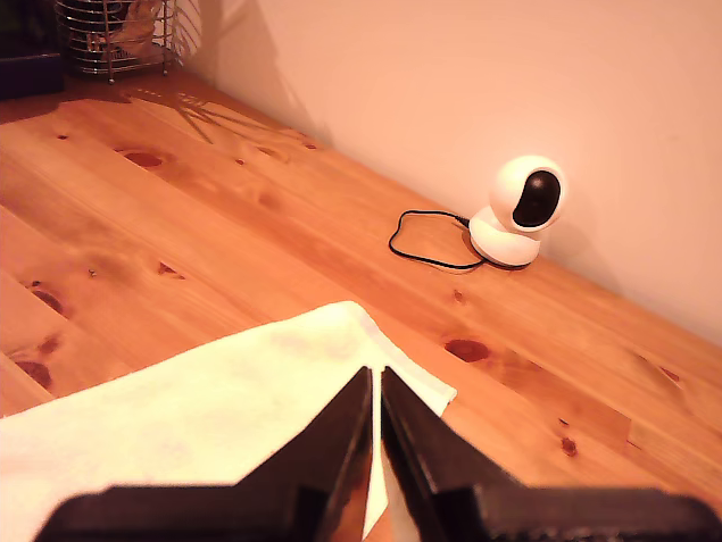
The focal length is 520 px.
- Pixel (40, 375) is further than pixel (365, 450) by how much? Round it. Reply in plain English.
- About 25 cm.
